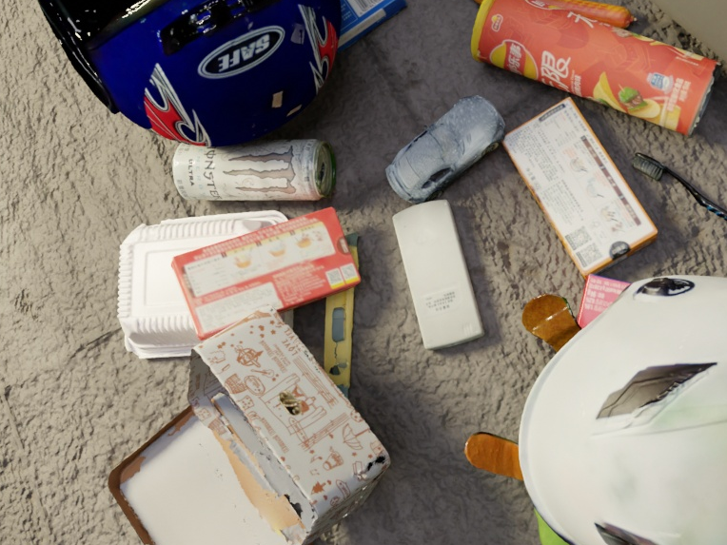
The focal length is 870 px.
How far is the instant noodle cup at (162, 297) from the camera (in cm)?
82.8
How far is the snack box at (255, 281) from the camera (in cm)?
77.9
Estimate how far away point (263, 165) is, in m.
0.808
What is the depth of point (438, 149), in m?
0.787
